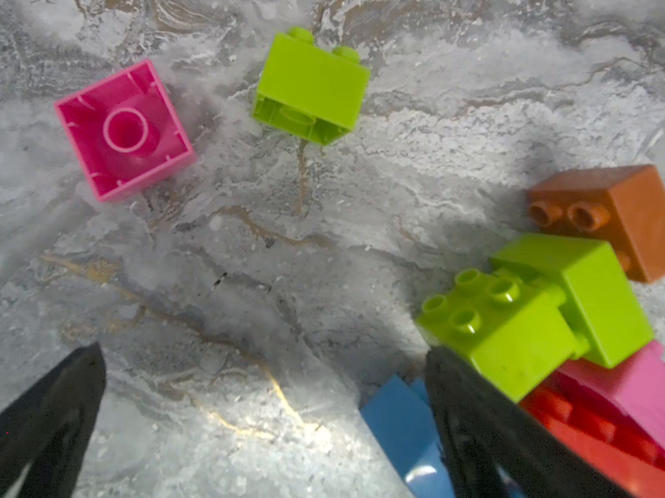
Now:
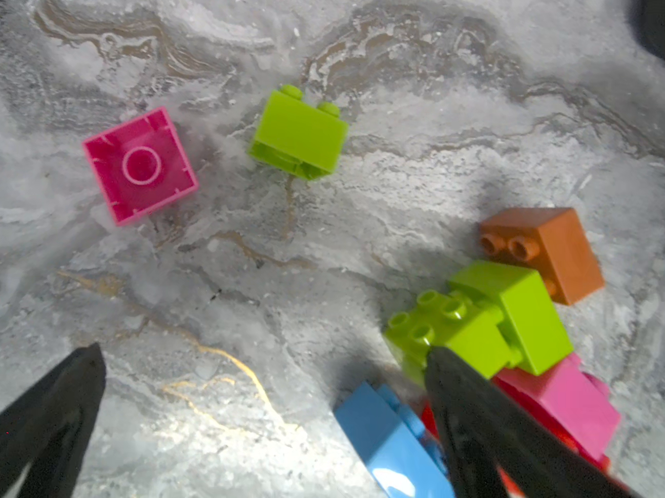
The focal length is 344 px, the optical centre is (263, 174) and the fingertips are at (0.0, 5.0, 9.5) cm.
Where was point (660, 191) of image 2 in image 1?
out of view
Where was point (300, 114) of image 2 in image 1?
[313, 61]
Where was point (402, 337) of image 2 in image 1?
[439, 323]
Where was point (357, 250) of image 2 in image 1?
[383, 225]
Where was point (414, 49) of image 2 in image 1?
out of view
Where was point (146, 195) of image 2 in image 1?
[133, 165]
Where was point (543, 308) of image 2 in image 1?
[617, 287]
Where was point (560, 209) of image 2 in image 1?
[633, 168]
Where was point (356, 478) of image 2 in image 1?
[387, 484]
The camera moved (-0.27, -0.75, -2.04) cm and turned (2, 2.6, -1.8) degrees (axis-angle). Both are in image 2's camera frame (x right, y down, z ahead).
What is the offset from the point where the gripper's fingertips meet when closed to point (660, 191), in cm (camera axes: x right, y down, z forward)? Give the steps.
Match in image 1: out of view, so can't triangulate
Depth by eye ≈ 18.3 cm
Right of the camera = (x − centre x) × depth / focal length = (660 − 263) × 18.3 / 344 = 21.1 cm
Down from the camera = (y − centre y) × depth / focal length = (191 − 174) × 18.3 / 344 = 0.9 cm
From the fingertips = (right, down, depth) − fingertips = (21.1, 0.9, 18.3) − (0.0, 5.0, 9.5) = (21.1, -4.1, 8.8) cm
Between the fingers? no
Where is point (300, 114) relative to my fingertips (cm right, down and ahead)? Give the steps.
Match in image 1: (313, 61)
Lens distortion: small
Without the rotation = (313, 61) rotated by (-2, -2.6, 1.8) degrees = (300, 76)
Parallax in y = 76 − 114 = -38 px
Pixels from centre = 76 − 174 = -98 px
Depth = (focal length × move down − pixels from centre × move ahead) / parallax = (344 × (-0.75) − (-98) × (-2.04)) / (-38) = (-258 − 199.92) / (-38) = -457.92 / (-38) = 12.1 cm
Right of the camera = (x − centre x) × depth / focal length = (300 − 263) × 12.1 / 344 = 1.3 cm
Down from the camera = (y − centre y) × depth / focal length = (114 − 174) × 12.1 / 344 = -2.1 cm
From the fingertips = (right, down, depth) − fingertips = (1.3, -2.1, 12.1) − (0.0, 5.0, 9.5) = (1.3, -7.1, 2.6) cm
Between the fingers? no
